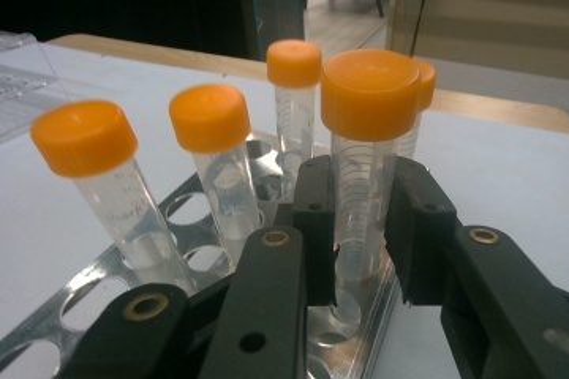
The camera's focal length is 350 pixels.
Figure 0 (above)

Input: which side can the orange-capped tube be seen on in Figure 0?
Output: left
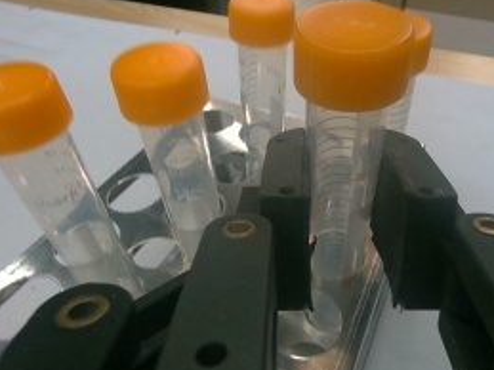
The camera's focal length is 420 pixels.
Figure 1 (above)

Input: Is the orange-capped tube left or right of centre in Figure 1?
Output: left
